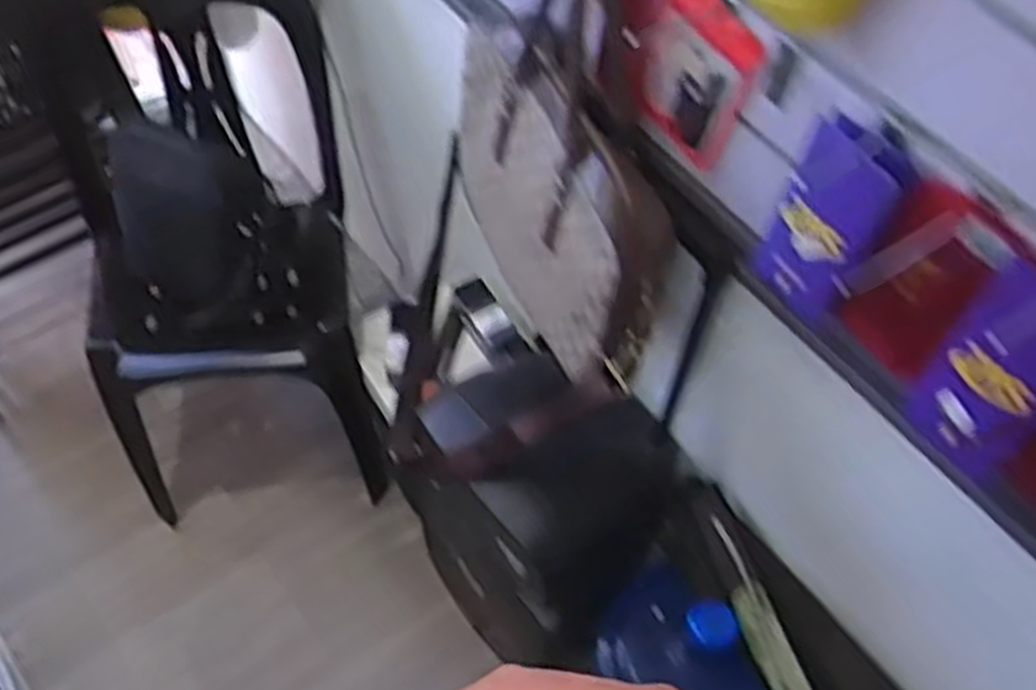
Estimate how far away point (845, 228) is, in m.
0.734
